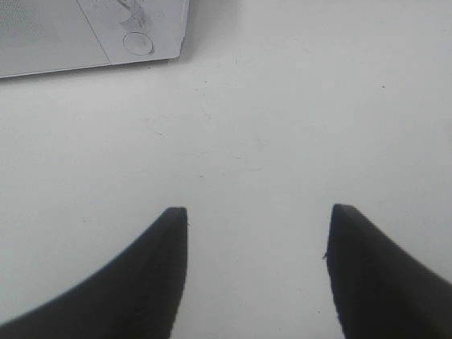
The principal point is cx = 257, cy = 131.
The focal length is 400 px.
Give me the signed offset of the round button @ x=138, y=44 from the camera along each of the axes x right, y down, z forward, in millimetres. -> [-149, -108, 509]
